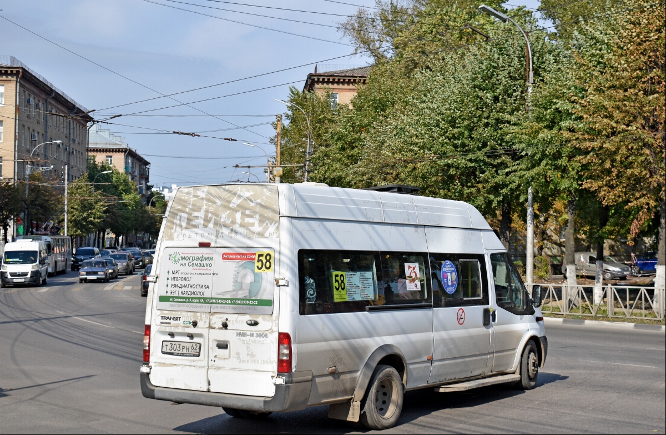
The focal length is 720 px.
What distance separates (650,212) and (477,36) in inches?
745

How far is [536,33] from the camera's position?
86.2ft

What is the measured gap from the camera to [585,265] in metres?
48.8

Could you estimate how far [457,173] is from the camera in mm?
26500

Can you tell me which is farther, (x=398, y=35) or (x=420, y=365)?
(x=398, y=35)

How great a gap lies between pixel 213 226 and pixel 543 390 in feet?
17.2

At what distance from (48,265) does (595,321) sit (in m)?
33.9

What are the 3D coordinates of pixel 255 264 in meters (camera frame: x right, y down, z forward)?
(-0.76, 0.46, 7.07)

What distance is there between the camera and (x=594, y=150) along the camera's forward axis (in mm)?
21391

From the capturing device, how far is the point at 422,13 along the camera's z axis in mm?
47188

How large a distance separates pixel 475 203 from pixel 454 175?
1.63 metres

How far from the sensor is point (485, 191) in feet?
85.0

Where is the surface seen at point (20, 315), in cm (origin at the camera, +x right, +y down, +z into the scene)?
(-984, 308, 2262)

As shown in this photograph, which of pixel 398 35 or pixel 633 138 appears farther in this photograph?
pixel 398 35

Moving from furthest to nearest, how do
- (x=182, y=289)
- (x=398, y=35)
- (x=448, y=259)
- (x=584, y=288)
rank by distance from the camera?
(x=398, y=35) > (x=584, y=288) > (x=448, y=259) > (x=182, y=289)

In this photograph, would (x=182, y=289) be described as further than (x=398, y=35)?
No

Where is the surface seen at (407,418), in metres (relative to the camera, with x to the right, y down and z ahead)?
(0.85, 2.28, 8.14)

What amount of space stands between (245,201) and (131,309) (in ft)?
61.3

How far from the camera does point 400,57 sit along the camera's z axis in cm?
4253

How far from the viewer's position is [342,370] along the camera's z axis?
7137 mm

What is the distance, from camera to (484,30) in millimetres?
32688

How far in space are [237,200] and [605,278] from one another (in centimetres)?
4269

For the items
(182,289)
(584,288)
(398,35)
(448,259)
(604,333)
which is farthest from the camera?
(398,35)
